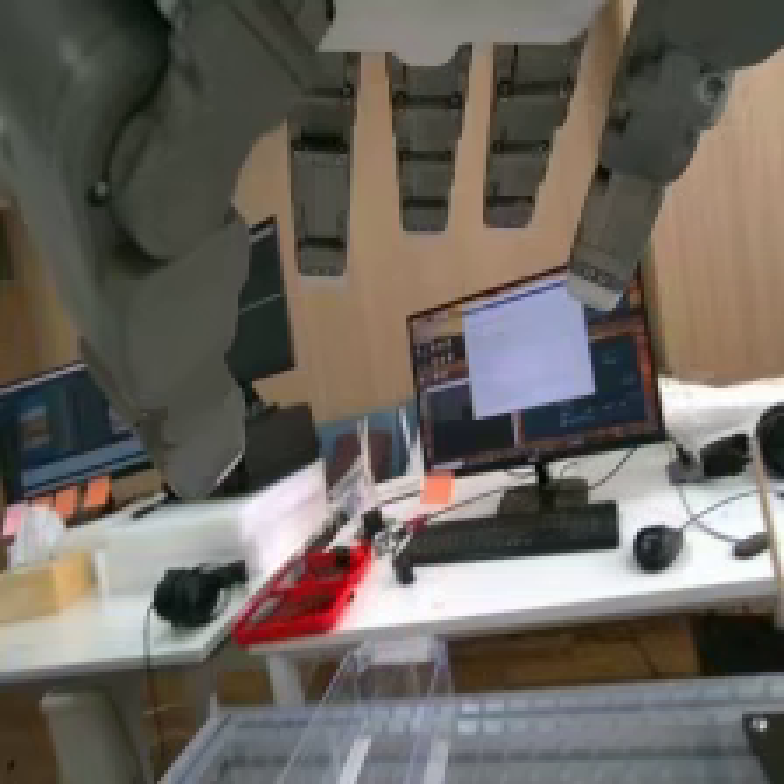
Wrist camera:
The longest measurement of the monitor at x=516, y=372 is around 52.3 centimeters.
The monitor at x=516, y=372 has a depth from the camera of 111.2 centimeters.
